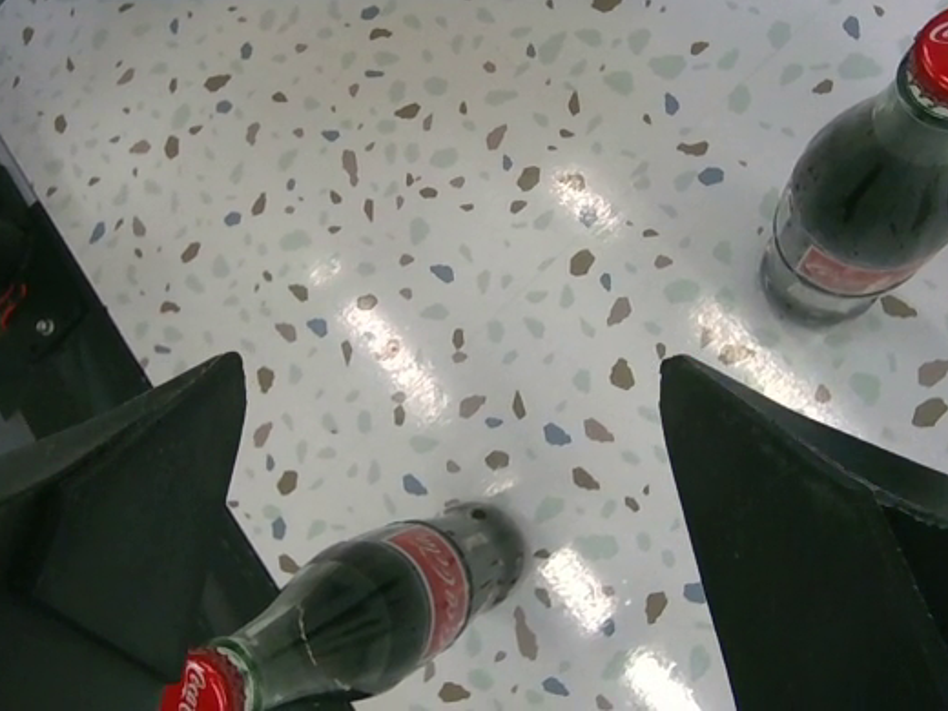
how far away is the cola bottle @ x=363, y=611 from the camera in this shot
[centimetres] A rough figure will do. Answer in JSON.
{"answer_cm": 26}
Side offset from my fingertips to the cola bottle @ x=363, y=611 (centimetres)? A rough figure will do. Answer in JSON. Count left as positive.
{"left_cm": 3}
